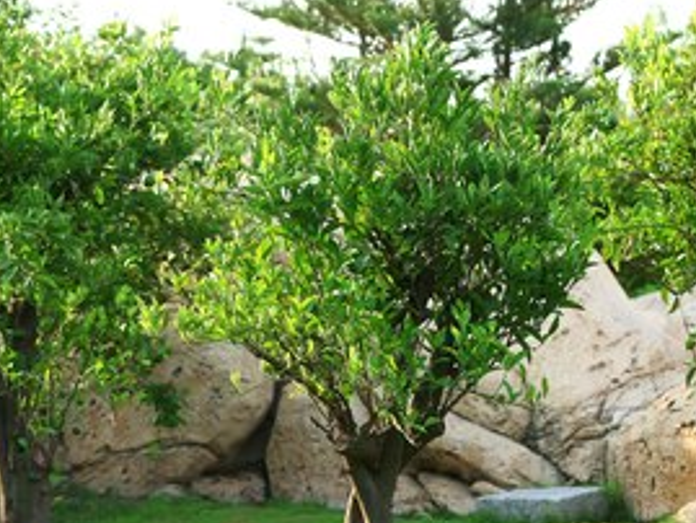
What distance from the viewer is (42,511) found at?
1412cm

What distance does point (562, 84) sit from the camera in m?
37.2

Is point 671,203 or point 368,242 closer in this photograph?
point 368,242

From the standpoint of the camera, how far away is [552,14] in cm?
4032

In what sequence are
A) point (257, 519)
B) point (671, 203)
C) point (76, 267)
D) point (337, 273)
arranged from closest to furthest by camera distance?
point (337, 273)
point (76, 267)
point (671, 203)
point (257, 519)

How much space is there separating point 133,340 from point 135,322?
5.2 inches

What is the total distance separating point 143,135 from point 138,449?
10291 mm

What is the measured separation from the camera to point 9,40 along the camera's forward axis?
1397 centimetres

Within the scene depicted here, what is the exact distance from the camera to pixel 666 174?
53.6 feet

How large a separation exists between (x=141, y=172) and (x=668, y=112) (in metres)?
4.33

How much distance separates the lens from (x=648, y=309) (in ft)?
81.2

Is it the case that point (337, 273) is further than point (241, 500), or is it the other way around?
point (241, 500)

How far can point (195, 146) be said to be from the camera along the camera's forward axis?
547 inches

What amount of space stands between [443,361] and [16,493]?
4.07 m

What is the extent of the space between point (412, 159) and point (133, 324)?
355cm

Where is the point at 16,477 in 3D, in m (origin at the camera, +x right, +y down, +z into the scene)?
(-2.15, 1.40, 14.19)

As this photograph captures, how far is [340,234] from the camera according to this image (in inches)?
449

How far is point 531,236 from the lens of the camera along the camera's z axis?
35.5 feet

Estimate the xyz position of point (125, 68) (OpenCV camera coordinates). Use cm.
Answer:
(-140, -121, 1381)

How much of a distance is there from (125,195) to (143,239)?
0.32 meters

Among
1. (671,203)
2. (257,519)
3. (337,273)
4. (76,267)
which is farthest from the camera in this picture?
(257,519)

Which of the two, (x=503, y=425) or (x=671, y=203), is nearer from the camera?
(x=671, y=203)

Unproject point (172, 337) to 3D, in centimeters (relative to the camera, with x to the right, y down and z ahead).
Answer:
(-187, 81, 2330)
